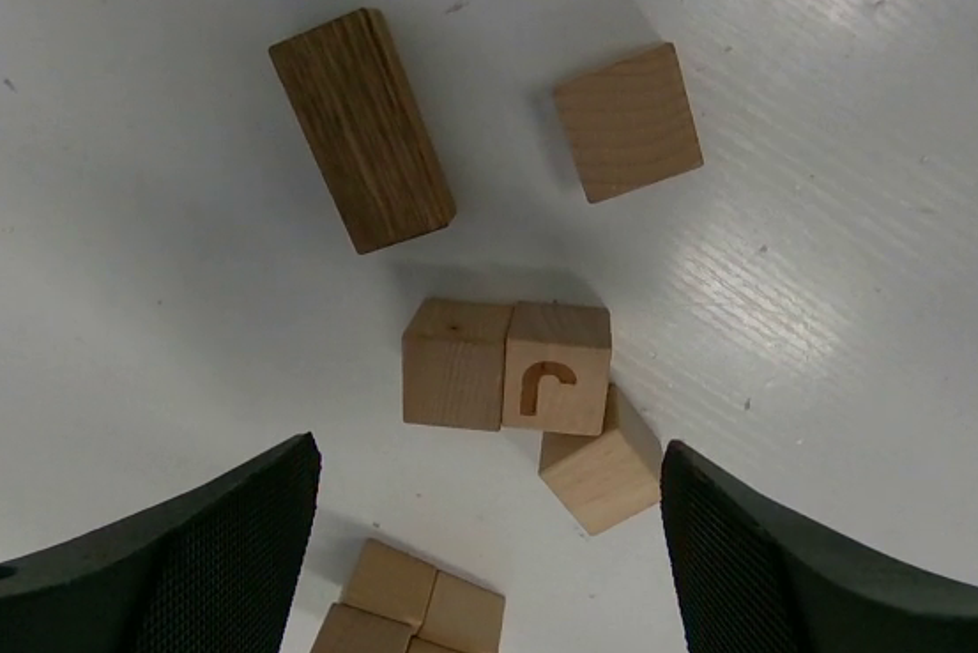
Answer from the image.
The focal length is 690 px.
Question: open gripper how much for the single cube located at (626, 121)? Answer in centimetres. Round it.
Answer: 3 cm

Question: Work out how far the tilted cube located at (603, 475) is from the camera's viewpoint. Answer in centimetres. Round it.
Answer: 21 cm

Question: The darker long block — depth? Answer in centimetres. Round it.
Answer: 19 cm

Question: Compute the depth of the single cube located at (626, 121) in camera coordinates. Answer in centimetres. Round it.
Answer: 17 cm

